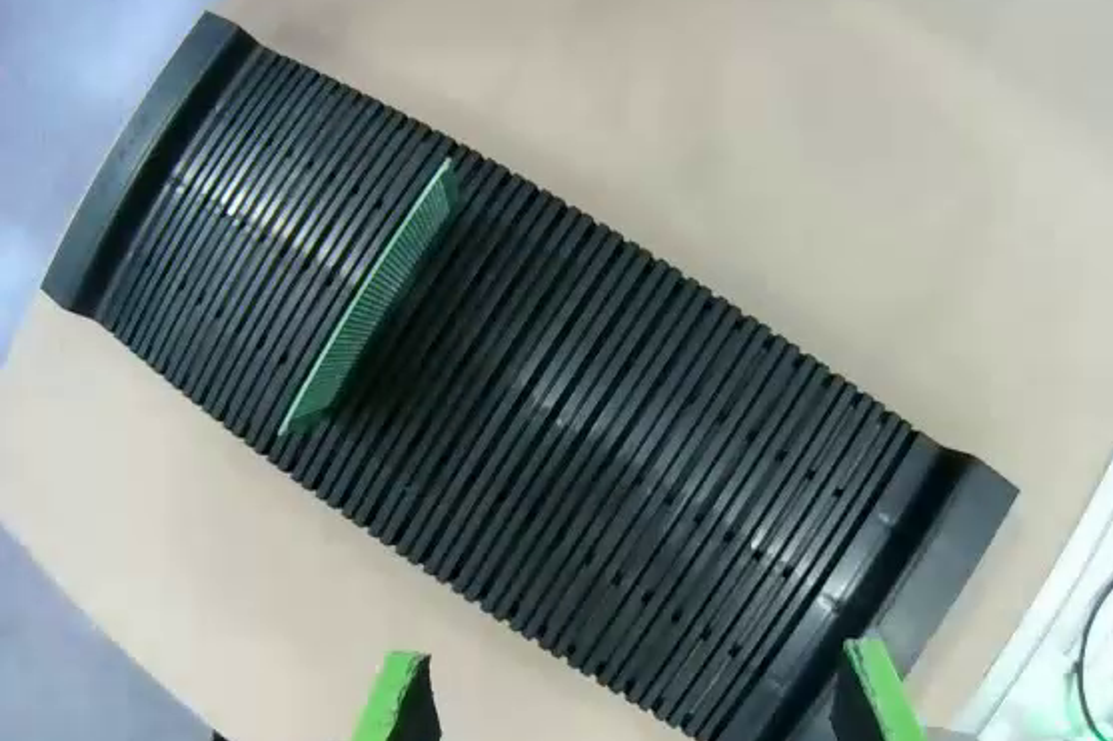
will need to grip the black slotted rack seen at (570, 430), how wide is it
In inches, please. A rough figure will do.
approx. 7 in
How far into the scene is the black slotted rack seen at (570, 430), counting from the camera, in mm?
approx. 313 mm
